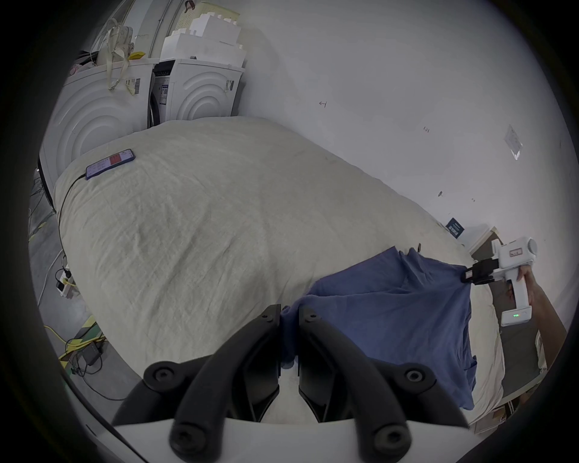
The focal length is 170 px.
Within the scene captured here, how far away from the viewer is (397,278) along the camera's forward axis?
334 mm

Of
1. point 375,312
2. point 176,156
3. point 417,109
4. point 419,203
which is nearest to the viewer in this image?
point 375,312

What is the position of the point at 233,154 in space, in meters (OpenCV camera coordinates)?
(-0.177, -0.245, 0.483)

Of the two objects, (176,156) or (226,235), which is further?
(176,156)

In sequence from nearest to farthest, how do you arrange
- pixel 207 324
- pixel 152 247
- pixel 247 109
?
pixel 207 324, pixel 152 247, pixel 247 109

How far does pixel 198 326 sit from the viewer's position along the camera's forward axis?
6.90 inches

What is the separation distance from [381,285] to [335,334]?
292 mm

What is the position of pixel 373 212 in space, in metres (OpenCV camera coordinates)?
(0.291, -0.067, 0.548)

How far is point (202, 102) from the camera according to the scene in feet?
2.376

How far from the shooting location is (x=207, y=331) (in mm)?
177

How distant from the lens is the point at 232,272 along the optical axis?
243 millimetres

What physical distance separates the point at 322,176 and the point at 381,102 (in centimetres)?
72.1

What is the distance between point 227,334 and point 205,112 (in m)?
1.147

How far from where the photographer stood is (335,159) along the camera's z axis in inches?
34.11

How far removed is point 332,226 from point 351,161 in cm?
82.3

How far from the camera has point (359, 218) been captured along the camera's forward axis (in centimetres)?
47.8

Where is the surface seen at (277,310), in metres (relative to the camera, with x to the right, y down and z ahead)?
(-0.008, 0.049, 0.101)

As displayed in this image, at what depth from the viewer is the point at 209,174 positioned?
37.8 cm

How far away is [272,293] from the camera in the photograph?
24.3 cm

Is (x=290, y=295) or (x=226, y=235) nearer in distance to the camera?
(x=290, y=295)

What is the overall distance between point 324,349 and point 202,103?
1166mm

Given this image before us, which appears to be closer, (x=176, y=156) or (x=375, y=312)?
(x=375, y=312)

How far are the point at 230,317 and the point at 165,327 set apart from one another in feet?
0.296
